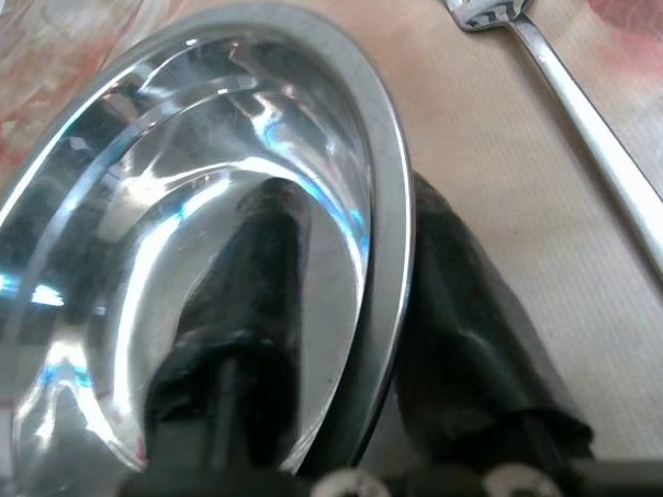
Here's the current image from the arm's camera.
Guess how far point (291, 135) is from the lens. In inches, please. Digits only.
5
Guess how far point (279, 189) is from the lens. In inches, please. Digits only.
4
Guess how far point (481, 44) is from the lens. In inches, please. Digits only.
5
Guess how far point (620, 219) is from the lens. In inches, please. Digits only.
3
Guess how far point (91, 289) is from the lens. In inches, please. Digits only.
6
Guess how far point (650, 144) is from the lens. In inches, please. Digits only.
4
